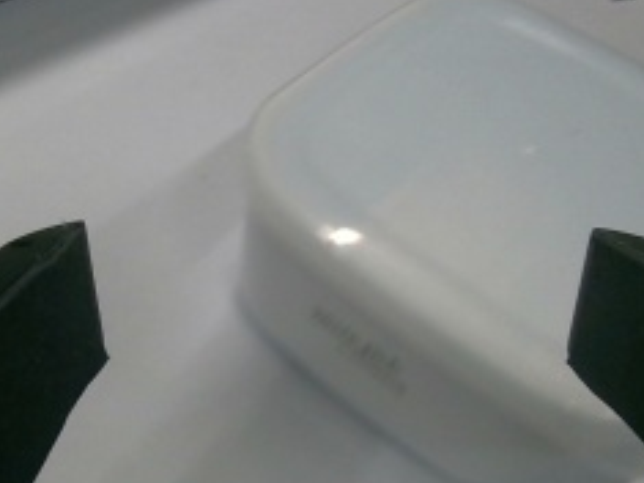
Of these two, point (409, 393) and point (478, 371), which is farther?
point (409, 393)

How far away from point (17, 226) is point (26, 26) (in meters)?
0.104

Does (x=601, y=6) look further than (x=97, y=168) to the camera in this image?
Yes

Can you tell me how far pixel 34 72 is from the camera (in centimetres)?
22.7

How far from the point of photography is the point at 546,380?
146mm

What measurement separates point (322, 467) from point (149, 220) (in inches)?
3.81

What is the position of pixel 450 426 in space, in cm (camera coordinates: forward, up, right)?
(16.9, -5.3, 3.7)

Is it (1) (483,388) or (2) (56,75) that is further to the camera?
(2) (56,75)

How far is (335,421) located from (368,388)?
14 mm

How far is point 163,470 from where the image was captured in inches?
5.85

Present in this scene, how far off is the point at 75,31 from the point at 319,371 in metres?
0.177

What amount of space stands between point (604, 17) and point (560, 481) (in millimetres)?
275

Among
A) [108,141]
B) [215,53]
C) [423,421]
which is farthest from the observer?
[215,53]

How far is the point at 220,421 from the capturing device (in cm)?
16.0

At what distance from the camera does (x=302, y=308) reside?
18.5cm

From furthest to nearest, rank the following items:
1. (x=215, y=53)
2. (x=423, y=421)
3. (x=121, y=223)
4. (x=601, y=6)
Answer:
1. (x=601, y=6)
2. (x=215, y=53)
3. (x=121, y=223)
4. (x=423, y=421)

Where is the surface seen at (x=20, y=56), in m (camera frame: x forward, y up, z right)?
(0.231, 0.072, -0.118)

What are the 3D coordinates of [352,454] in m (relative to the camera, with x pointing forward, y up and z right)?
(0.162, -0.059, 0.008)

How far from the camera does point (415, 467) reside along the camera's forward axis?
0.536 ft

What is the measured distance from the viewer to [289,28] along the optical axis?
0.913 ft

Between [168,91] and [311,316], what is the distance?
0.113 metres

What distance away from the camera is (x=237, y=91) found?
0.245 m

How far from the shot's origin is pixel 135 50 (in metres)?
0.247
